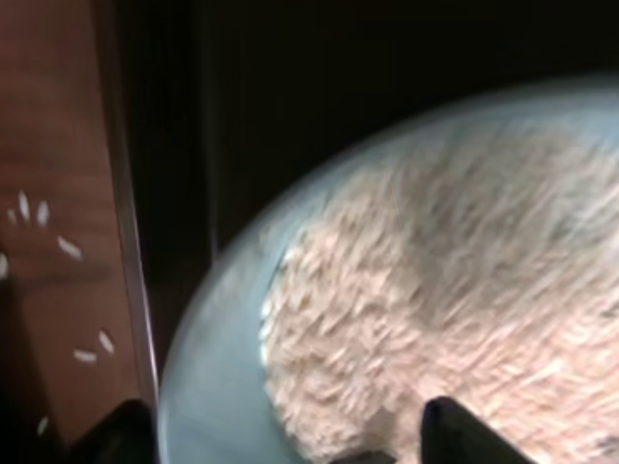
Going straight from the surface at (2, 351) to the surface at (64, 34) covers 8.8 centimeters.
Relative to the camera, the surface at (2, 351) sits at a depth of 14.5 centimeters.
From where the picture was taken, the surface at (64, 34) is about 11.1 centimeters away.
The straight-line distance between the surface at (566, 259) and the surface at (277, 383) is 6.6 centimeters.
The surface at (256, 369) has a depth from the camera of 11.9 centimeters.
The surface at (277, 383) appears at a camera distance of 12.0 centimeters.
The depth of the surface at (566, 259) is 11.1 centimeters.
In camera coordinates, the surface at (384, 14) has a depth of 10.2 centimeters.
